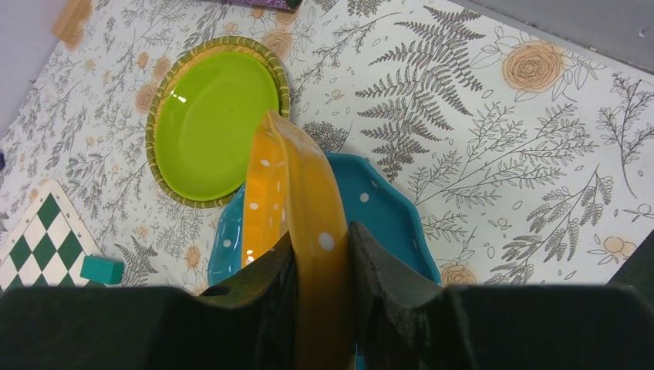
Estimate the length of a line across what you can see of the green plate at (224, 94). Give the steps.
Real span ≈ 15.0 cm
Edge pixels: (179, 194), (245, 54)
Span in the image = √((245 - 179)² + (194 - 54)²) = 155 px
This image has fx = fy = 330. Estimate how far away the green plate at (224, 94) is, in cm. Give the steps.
Distance = focal length × real span / span in the image = 330 × 15.0 / 155 = 31.9 cm
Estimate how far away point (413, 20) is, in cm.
29.3
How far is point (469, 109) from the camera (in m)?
0.264
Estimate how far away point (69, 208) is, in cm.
42.7
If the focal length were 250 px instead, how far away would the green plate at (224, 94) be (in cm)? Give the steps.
Distance = focal length × real span / span in the image = 250 × 15.0 / 155 = 24.2 cm
